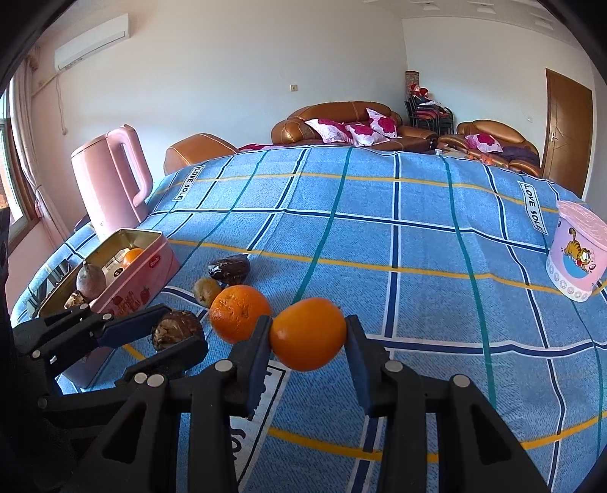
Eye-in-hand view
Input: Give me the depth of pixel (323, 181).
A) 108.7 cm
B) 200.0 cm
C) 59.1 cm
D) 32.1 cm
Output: D
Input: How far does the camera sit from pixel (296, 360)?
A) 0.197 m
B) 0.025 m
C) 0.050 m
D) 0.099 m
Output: D
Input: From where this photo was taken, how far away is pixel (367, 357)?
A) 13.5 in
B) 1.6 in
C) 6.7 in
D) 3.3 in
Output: D
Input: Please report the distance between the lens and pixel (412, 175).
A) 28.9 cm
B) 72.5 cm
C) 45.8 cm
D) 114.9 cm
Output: A
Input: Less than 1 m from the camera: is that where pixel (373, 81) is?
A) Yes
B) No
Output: B
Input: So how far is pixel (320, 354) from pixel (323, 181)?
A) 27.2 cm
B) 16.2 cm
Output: A
